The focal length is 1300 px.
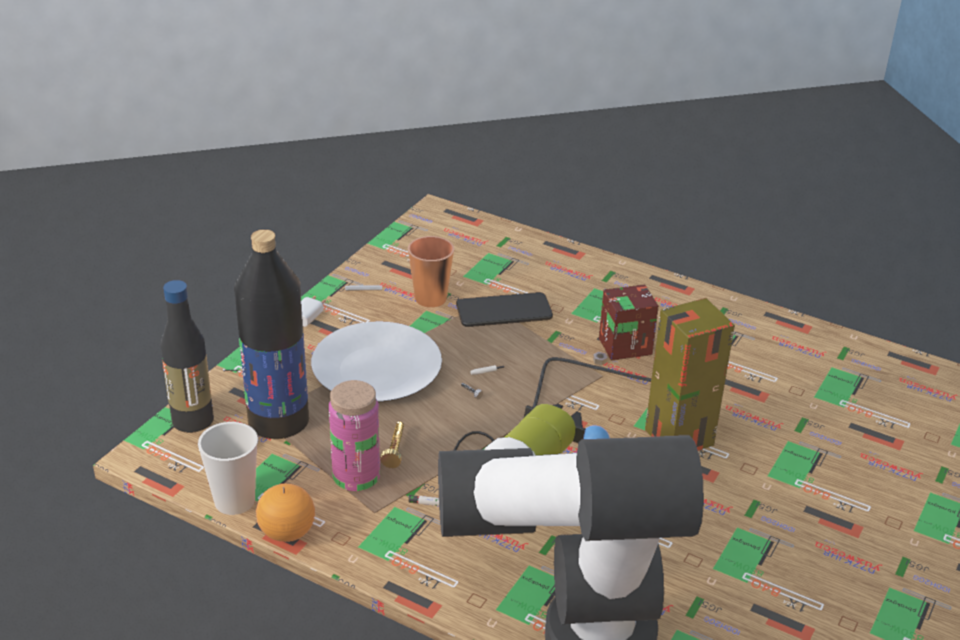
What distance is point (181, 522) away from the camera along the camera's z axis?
9.821ft

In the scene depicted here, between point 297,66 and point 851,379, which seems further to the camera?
point 297,66

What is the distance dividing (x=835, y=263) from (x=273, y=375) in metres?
2.588

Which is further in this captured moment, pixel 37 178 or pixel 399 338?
pixel 37 178

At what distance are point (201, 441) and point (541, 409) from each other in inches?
17.35

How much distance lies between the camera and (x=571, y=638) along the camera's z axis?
151.7cm

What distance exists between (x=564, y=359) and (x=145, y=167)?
2.702m

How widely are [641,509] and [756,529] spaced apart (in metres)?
0.511

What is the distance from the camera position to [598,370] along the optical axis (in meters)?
1.990

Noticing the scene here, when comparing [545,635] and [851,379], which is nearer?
[545,635]

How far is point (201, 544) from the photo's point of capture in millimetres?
2939

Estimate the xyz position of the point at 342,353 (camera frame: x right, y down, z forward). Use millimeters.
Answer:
(-211, 51, 1993)

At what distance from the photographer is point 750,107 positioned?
15.774ft

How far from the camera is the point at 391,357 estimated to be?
1993 millimetres

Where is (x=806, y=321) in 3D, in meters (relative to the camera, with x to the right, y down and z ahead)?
(0.529, 0.002, 2.109)

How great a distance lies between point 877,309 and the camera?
3.764 m

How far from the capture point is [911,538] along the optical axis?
1714mm

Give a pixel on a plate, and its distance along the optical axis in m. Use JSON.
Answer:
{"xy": [378, 358], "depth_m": 1.990}
